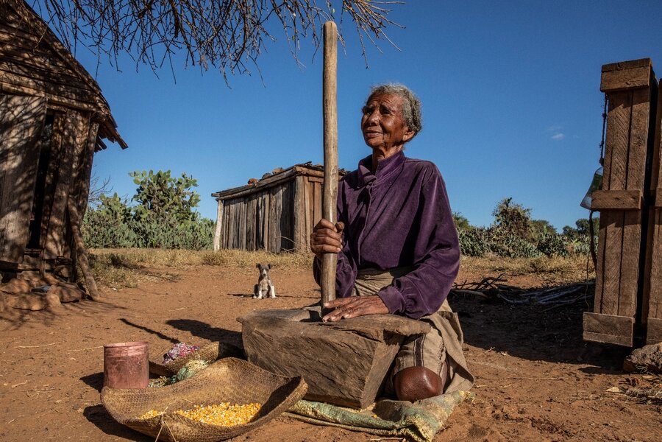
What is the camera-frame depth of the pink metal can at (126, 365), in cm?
285.0
